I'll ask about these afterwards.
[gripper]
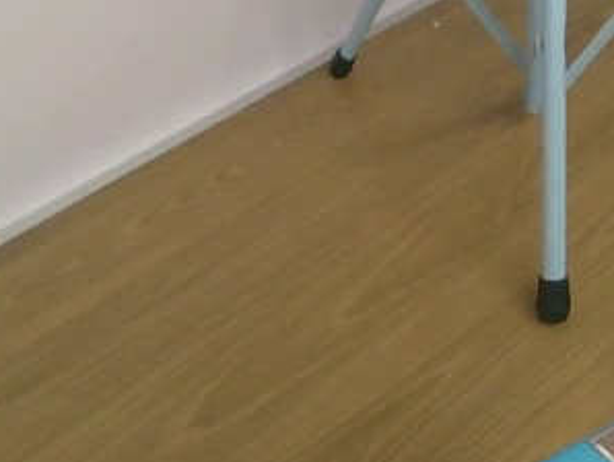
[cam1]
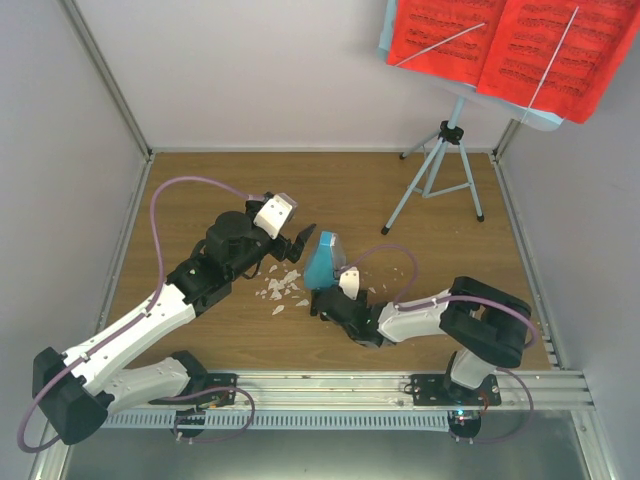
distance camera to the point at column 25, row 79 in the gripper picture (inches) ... 22
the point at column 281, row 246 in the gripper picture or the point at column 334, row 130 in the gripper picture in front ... point at column 281, row 246 in the gripper picture
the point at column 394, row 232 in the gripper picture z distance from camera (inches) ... 21
